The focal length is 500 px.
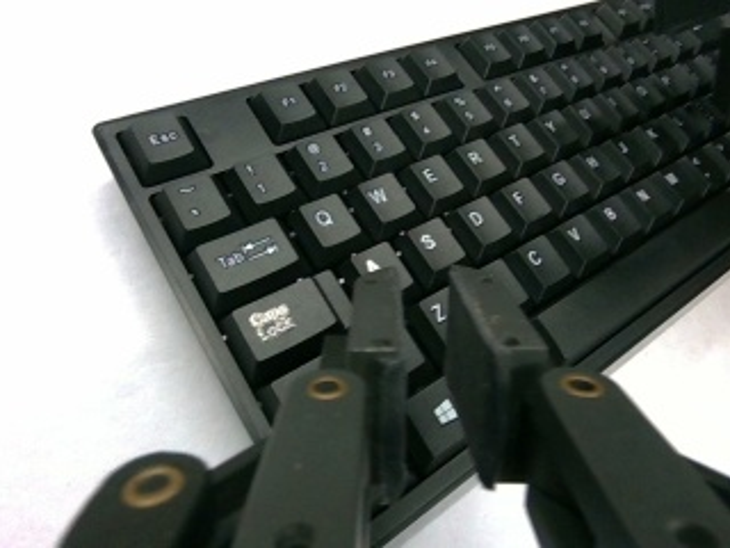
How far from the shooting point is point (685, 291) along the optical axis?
0.160m

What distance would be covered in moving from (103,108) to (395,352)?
13.9cm

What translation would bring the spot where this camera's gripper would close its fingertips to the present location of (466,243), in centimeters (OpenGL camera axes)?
(1.6, 1.7, -3.3)

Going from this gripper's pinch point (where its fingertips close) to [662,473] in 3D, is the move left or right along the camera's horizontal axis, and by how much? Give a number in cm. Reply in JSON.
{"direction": "right", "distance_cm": 1.8}

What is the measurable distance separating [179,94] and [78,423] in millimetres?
109

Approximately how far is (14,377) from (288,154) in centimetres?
8.8

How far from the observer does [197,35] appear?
18.5cm

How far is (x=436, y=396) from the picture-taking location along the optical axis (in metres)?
0.115

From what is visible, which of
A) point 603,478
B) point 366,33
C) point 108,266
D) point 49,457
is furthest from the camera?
point 366,33

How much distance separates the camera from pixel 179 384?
12.6 centimetres

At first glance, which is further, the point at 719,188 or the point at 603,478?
the point at 719,188

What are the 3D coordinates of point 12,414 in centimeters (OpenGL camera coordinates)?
(-8.0, -3.2, -11.5)

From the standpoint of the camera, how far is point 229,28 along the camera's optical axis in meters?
0.191

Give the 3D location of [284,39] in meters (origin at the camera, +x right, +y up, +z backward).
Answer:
(-0.031, 0.092, -0.195)

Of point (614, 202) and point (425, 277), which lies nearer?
point (425, 277)

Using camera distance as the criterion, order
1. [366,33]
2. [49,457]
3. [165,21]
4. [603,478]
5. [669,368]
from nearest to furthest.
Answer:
[603,478]
[49,457]
[669,368]
[165,21]
[366,33]

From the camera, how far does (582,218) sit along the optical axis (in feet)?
0.515

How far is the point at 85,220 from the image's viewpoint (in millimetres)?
141

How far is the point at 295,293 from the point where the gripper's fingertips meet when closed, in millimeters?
33

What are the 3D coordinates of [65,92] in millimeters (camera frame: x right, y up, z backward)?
(-95, 58, -160)

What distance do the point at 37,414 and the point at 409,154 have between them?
4.69 inches

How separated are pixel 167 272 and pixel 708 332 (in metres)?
0.181

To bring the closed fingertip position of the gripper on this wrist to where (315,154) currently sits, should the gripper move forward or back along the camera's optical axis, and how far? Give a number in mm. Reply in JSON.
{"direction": "forward", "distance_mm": 30}

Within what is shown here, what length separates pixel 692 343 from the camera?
0.170 meters

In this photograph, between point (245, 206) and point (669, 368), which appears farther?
point (669, 368)

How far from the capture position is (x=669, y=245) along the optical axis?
0.163 meters

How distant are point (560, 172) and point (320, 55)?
4.04 inches
